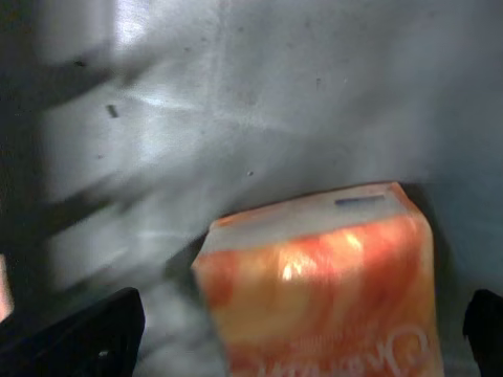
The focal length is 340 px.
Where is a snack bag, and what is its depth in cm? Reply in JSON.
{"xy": [312, 267], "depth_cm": 7.6}
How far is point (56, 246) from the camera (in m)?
0.094
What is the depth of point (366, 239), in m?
0.077
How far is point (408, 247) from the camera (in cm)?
7.6
